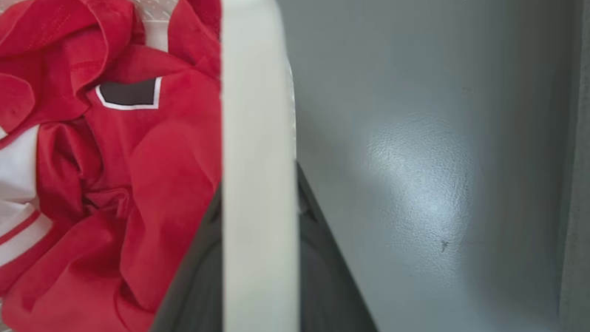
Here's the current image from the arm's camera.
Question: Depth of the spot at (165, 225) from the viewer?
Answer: ~14.8cm.

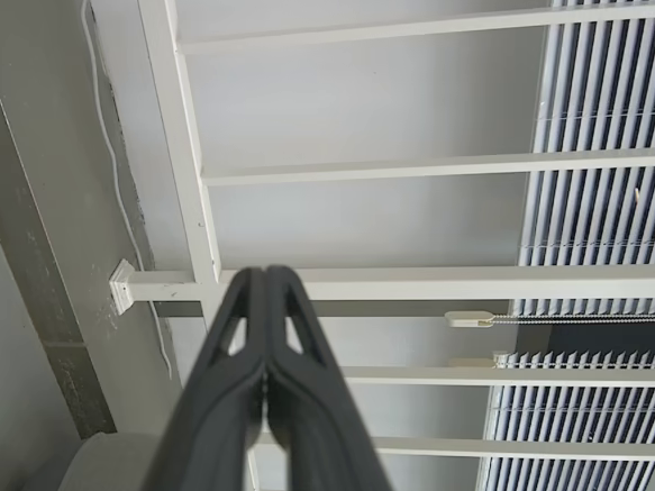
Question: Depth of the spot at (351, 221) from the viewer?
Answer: ~111.8cm.

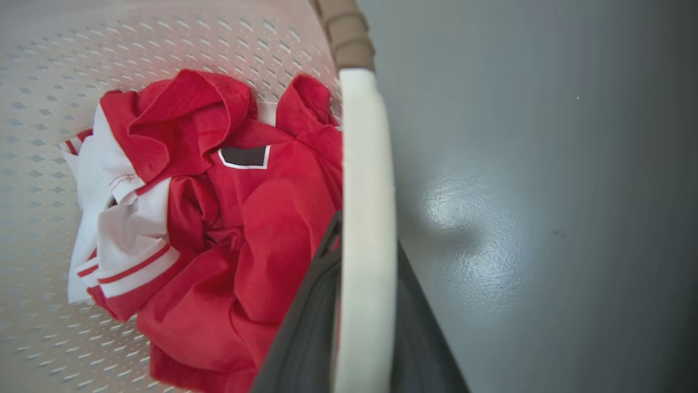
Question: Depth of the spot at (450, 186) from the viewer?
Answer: ~20.2cm.

